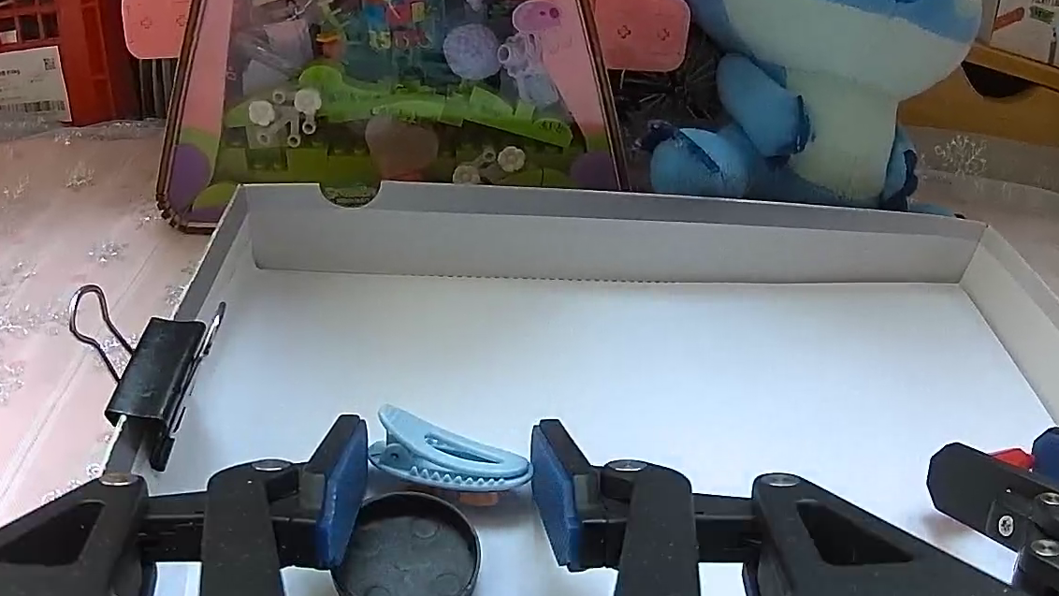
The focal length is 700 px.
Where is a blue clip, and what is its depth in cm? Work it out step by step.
Position in the image: (447, 459)
Opposite edges: (384, 437), (516, 489)
Size in the image = sqrt((516 - 384)**2 + (489 - 437)**2) = 142 px
Real size ~ 3.3 cm
Depth = focal length * real size / size in the image = 700 * 3.3 / 142 = 16.3 cm
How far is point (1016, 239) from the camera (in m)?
0.287
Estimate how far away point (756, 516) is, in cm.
8.8
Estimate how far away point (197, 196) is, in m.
0.255
